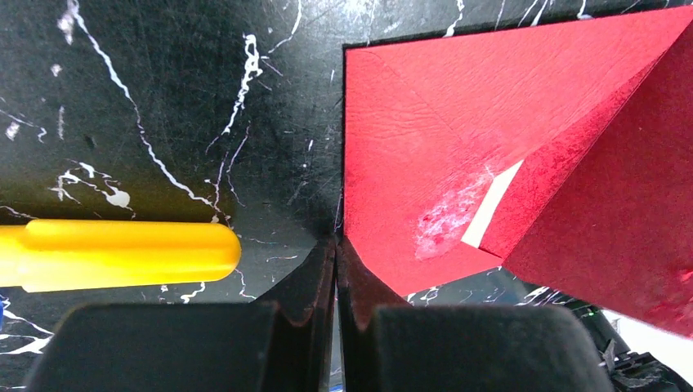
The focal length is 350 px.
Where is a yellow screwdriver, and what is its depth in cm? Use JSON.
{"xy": [61, 255], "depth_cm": 9.0}
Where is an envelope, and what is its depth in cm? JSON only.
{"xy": [518, 128], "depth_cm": 12.4}
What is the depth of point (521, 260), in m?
0.204
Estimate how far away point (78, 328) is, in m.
0.033
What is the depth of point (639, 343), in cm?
42.1
